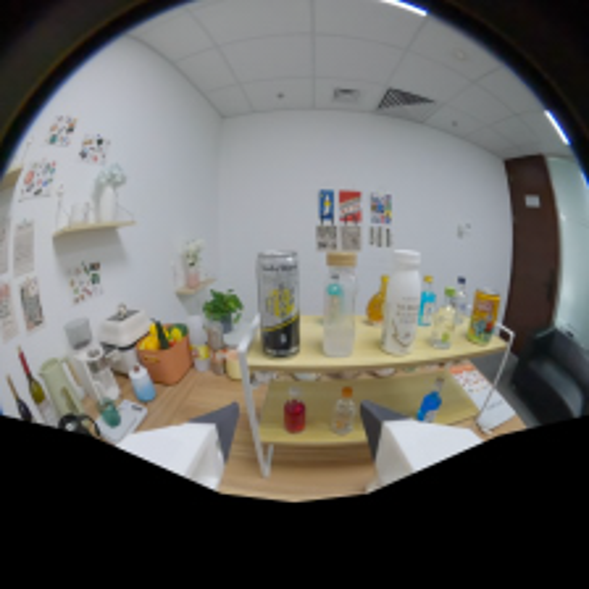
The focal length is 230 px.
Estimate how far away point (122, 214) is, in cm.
79.4
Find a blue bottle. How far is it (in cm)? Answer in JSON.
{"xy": [427, 400], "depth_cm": 34.1}
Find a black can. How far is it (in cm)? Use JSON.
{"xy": [277, 306], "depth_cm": 28.7}
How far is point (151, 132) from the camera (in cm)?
81.7
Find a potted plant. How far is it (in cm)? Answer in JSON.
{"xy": [222, 314], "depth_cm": 145.0}
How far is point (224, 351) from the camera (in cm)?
80.1
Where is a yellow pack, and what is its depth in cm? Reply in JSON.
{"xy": [482, 316], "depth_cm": 28.7}
